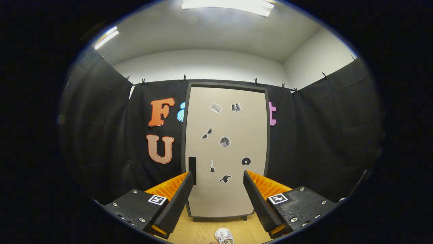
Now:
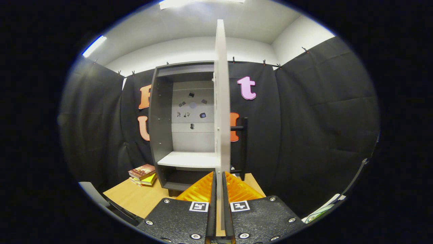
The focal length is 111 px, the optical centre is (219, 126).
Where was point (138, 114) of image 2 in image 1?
[147, 132]
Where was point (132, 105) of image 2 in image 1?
[140, 120]
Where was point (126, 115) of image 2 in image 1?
[131, 130]
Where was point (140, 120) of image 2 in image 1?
[149, 138]
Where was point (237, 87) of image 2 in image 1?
hidden
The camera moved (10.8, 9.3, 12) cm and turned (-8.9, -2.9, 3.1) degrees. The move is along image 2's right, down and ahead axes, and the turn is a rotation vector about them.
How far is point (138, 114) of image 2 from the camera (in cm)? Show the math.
Same point in image 1: (147, 132)
Lens distortion: too large to triangulate
Estimated depth: about 100.5 cm
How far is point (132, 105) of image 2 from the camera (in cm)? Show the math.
Same point in image 1: (140, 120)
Lens distortion: too large to triangulate
Estimated depth: about 100.1 cm
